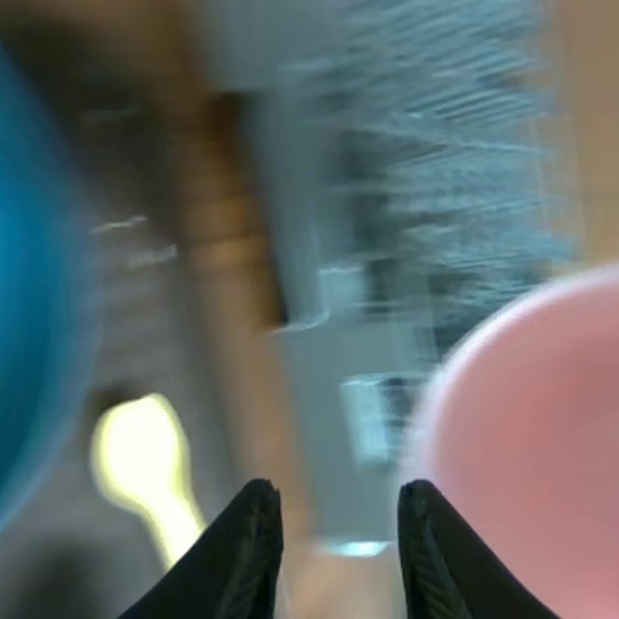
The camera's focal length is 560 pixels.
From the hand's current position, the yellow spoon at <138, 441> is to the left.
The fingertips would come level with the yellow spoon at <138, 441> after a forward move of 13.9 cm.
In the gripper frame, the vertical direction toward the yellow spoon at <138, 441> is down.
